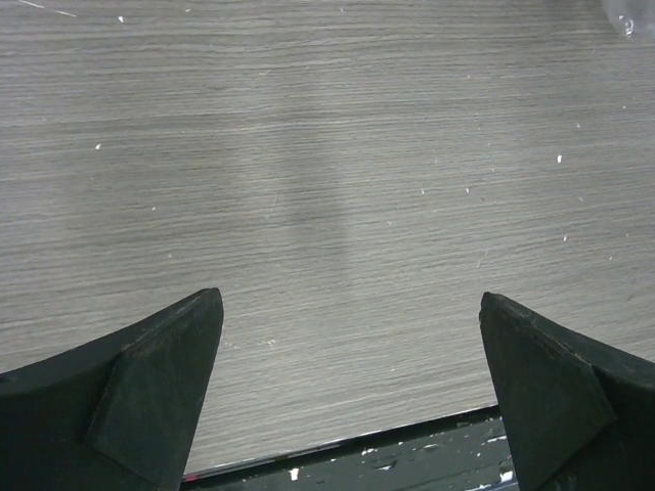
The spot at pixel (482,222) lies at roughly 12.5 inches from the camera.
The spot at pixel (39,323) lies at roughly 10.6 inches from the camera.
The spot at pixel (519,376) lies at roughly 4.4 inches from the camera.
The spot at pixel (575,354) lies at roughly 3.4 inches from the camera.
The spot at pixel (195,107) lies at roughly 10.6 inches from the camera.
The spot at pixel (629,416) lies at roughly 2.6 inches from the camera.
